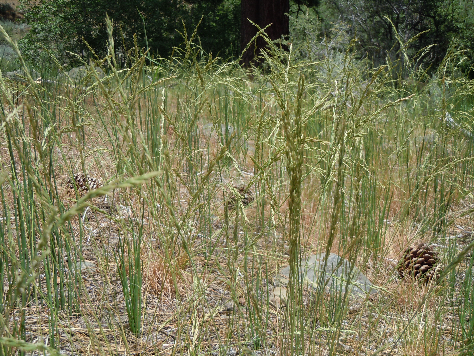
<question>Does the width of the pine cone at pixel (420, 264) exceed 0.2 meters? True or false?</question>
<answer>false</answer>
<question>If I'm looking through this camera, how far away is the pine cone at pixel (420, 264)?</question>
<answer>1.46 meters</answer>
